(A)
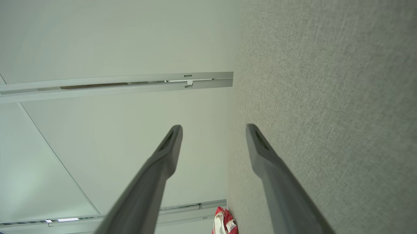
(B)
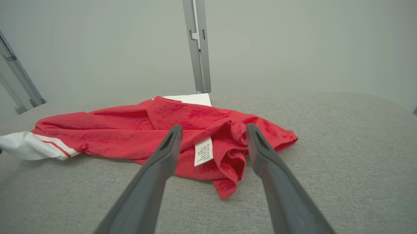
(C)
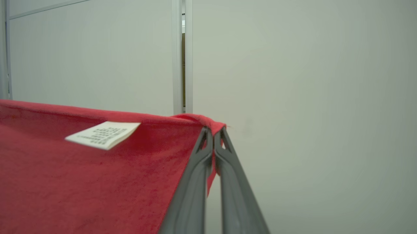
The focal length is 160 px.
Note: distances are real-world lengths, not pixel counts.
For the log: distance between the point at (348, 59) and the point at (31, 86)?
Roughly 139.7 centimeters
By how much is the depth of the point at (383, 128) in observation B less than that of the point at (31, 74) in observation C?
49.6 centimeters
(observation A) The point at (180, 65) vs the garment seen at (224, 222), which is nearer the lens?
The garment seen at (224, 222)
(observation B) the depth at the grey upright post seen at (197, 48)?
Roughly 67.2 centimeters
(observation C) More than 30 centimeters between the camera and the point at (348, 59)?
Yes
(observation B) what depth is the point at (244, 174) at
Roughly 20.8 centimeters
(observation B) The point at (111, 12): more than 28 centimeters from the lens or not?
Yes
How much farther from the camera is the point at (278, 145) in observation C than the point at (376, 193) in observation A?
49.4 centimeters
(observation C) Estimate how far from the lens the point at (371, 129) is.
Roughly 54.3 centimeters
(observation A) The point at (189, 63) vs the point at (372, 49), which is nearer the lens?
The point at (372, 49)
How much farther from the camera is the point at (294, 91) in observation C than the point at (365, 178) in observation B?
38.8 centimeters
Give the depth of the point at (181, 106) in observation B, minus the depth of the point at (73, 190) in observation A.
-75.6 centimeters
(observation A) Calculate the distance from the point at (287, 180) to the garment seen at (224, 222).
Roughly 53.3 centimeters
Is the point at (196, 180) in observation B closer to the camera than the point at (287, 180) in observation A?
No
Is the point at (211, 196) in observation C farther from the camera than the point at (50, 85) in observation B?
No
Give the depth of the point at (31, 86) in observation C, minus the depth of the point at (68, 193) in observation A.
-25.4 centimeters
